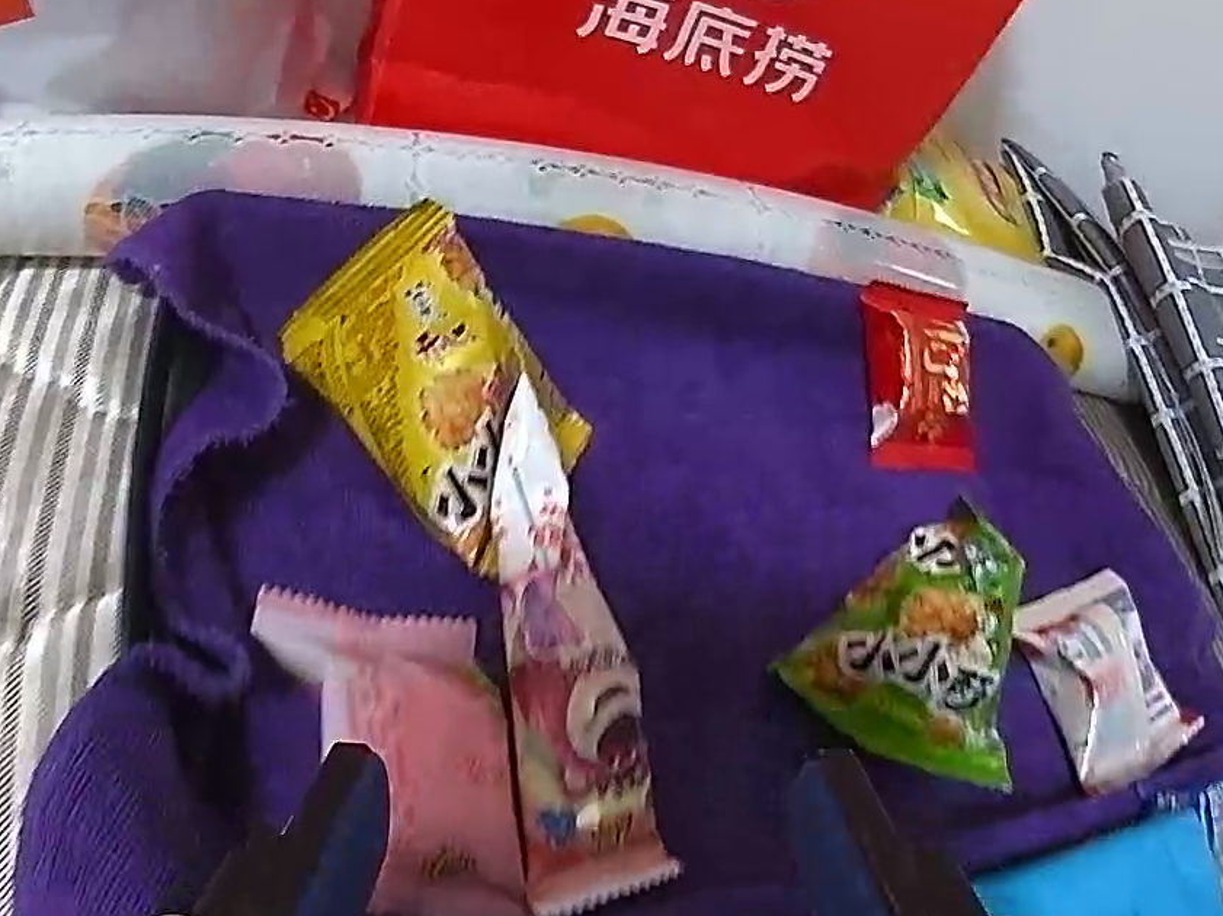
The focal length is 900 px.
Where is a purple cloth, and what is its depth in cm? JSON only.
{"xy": [722, 451], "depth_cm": 28.1}
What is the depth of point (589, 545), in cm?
23.8
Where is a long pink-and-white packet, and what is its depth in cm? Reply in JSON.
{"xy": [569, 698], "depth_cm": 17.6}
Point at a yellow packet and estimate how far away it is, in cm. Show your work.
Pixel: (416, 364)
Edges: (372, 457), (518, 333)
Size in pixels = sqrt((518 - 372)^2 + (457 - 333)^2) = 192 px
Real size ≈ 4.7 cm
Distance = focal length * real size / size in pixels = 900 * 4.7 / 192 = 22.0 cm
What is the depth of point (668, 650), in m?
0.226
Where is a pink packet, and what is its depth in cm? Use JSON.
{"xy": [416, 771], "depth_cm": 15.7}
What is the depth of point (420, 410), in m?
0.205
